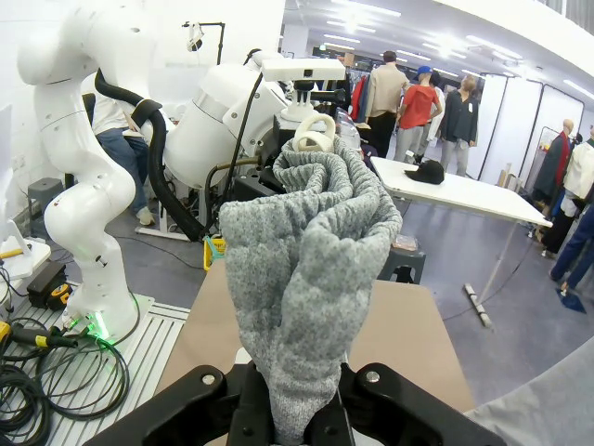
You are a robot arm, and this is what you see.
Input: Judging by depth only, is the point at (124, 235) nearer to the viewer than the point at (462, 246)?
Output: yes
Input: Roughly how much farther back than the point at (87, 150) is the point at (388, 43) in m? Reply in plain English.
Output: Around 4.99 m deeper.
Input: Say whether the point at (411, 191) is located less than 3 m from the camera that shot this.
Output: yes
